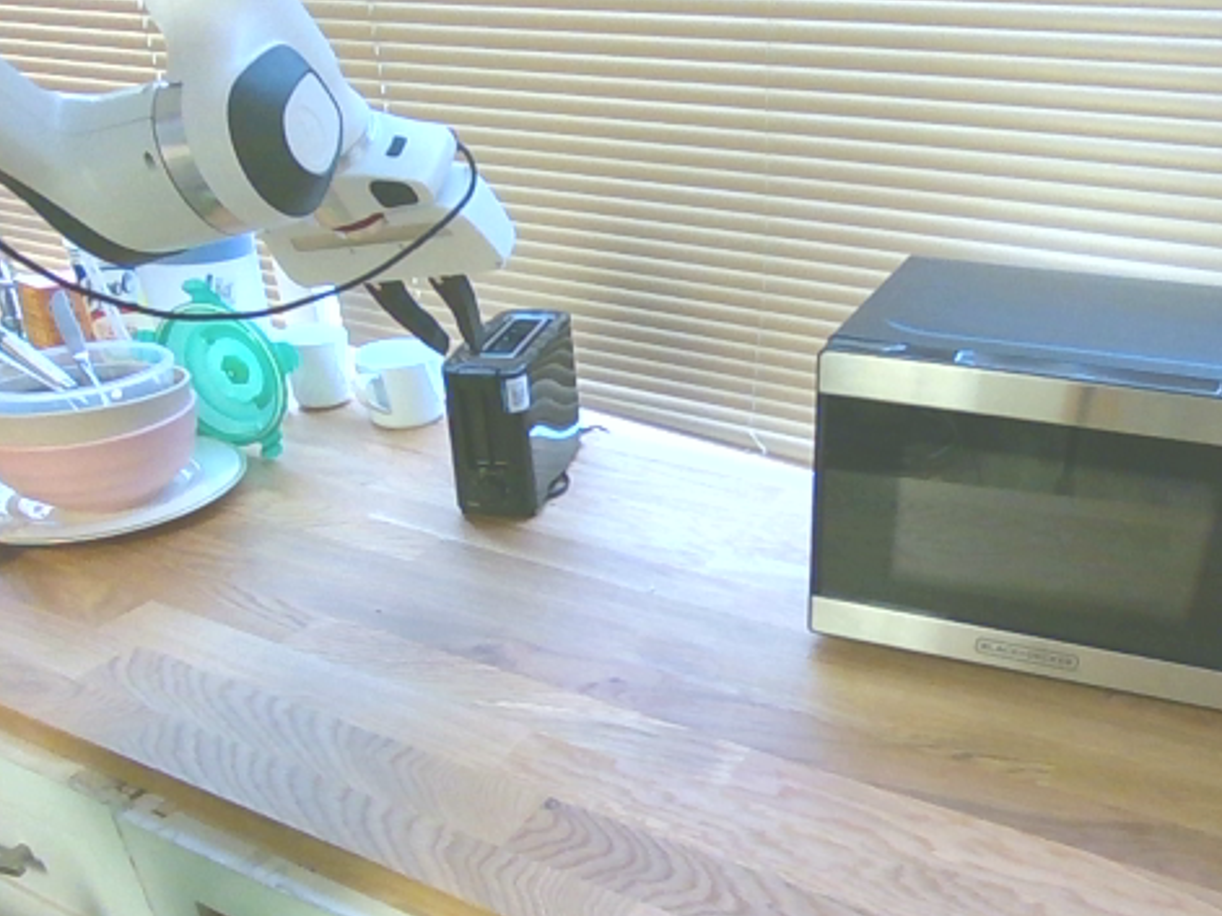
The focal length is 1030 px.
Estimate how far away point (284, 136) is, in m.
0.61
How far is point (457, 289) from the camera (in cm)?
83.0
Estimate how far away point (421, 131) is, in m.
0.73
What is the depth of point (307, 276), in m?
0.83
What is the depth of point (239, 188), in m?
0.61
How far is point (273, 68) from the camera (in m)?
0.61
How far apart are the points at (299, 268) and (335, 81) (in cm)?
18.4
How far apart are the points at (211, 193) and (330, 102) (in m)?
0.10
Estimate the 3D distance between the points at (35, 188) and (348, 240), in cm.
22.1
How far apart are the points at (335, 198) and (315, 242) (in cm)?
9.3
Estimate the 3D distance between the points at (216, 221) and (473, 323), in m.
0.25
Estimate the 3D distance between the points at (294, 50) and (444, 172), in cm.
12.3
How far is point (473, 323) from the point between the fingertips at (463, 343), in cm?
4.7
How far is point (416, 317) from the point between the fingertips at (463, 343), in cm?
4.8
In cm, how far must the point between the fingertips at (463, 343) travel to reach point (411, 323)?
4.8
